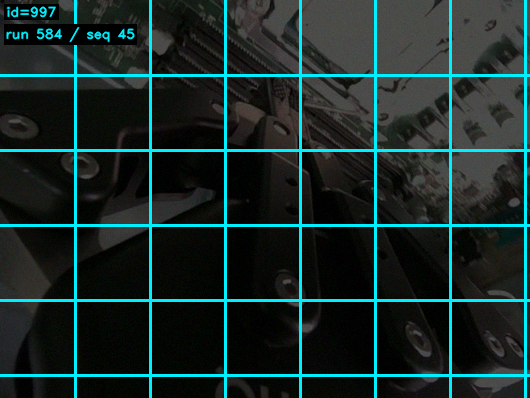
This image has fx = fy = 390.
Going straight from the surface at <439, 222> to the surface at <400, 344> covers 18.9 centimetres.
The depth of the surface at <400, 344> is 7.4 centimetres.
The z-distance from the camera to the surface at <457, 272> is 11.2 centimetres.
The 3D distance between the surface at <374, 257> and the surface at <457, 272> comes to 3.6 centimetres.
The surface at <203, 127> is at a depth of 10.7 centimetres.
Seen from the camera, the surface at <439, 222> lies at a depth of 24.4 centimetres.
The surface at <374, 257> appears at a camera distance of 9.3 centimetres.
